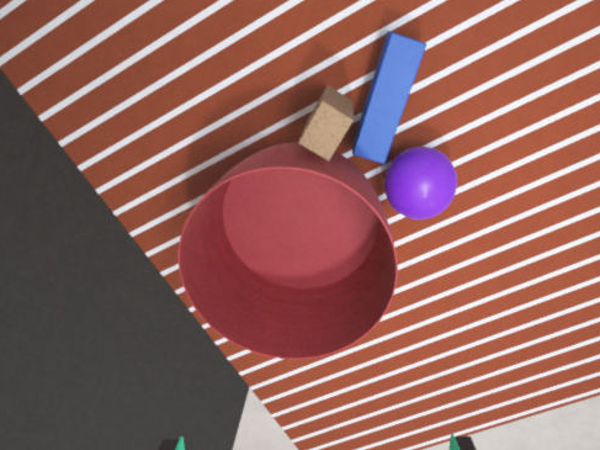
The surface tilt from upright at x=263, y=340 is 1°.
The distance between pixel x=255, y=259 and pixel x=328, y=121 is 207 mm.
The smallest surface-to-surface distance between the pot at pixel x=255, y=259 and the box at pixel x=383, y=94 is 9 mm.
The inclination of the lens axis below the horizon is 66°.
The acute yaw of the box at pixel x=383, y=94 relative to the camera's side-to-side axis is 75°.
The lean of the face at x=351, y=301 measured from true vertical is 5°.
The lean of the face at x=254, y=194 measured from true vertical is 90°.
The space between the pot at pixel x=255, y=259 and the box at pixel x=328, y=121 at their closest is 4 mm.
